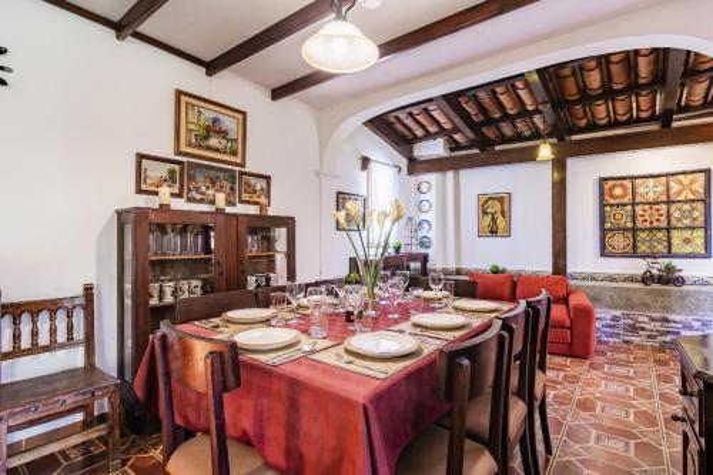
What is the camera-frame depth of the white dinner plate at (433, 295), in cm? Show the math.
Opposite edges: (420, 294), (449, 295)
True size across the view ≈ 19.6 cm
Apparent size = sqrt((449 - 420)^2 + (295 - 294)^2) = 29 px
Focal length ≈ 360 px
Depth = focal length * true size / apparent size = 360 * 19.6 / 29 = 243.3 cm
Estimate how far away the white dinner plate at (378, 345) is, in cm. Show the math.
Opposite edges: (343, 344), (421, 344)
True size across the view ≈ 30.8 cm
Apparent size = 421 - 343 = 78 px
Depth = focal length * true size / apparent size = 360 * 30.8 / 78 = 142.2 cm
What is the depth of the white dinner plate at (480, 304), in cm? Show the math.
Opposite edges: (452, 304), (502, 308)
True size across the view ≈ 30.8 cm
Apparent size = sqrt((502 - 452)^2 + (308 - 304)^2) = 50 px
Depth = focal length * true size / apparent size = 360 * 30.8 / 50 = 221.8 cm
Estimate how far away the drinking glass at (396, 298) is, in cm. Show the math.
Opposite edges: (396, 276), (396, 319)
True size across the view ≈ 27.0 cm
Apparent size = 319 - 276 = 43 px
Depth = focal length * true size / apparent size = 360 * 27.0 / 43 = 226.0 cm
